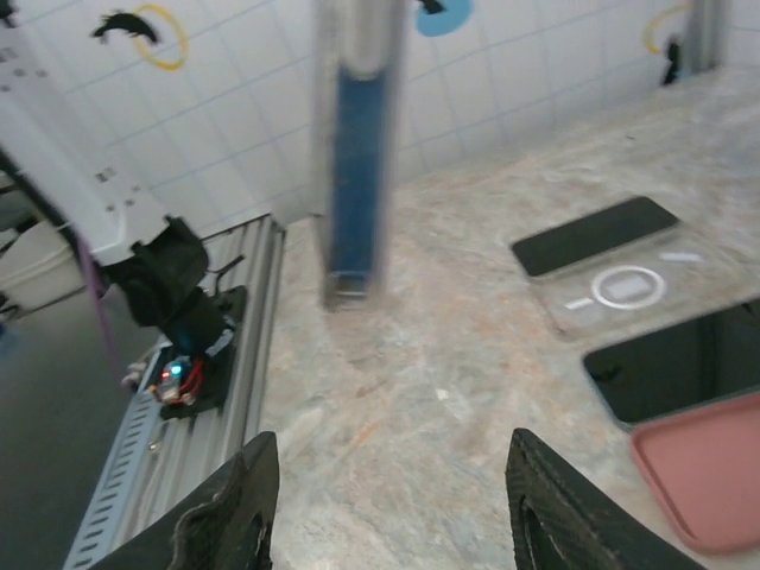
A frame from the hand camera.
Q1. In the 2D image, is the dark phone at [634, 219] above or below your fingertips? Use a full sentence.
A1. In the 2D image, the dark phone at [634, 219] is above the fingertips.

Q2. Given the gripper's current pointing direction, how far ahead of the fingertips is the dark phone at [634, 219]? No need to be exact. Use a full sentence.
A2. Along where the gripper points, the separation between its tips and the dark phone at [634, 219] is 0.36 metres.

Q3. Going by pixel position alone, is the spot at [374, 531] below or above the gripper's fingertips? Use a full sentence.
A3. In the image, the spot at [374, 531] is below the gripper's fingertips.

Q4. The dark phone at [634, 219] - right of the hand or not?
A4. Yes

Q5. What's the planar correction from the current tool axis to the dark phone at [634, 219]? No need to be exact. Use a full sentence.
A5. The in-plane displacement from the gripper axis to the dark phone at [634, 219] amounts to 0.23 metres to the right and 0.06 metres down.

